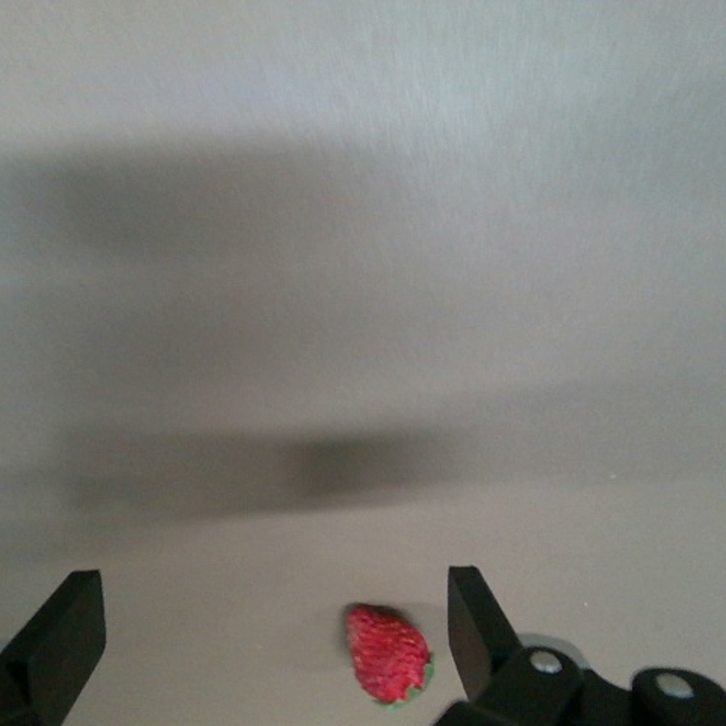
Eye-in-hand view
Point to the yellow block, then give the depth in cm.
There isn't a yellow block in this view.
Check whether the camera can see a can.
No.
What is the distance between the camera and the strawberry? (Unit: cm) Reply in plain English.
About 22.4 cm from the camera.
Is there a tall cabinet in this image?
No.
